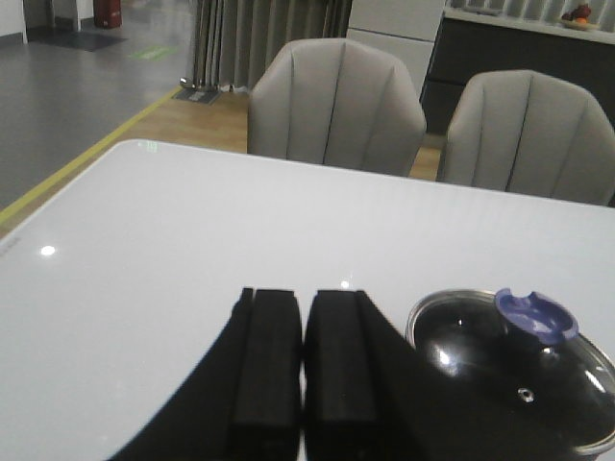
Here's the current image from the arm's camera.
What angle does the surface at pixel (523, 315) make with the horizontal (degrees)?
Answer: 9°
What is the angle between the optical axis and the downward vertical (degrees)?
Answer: 60°
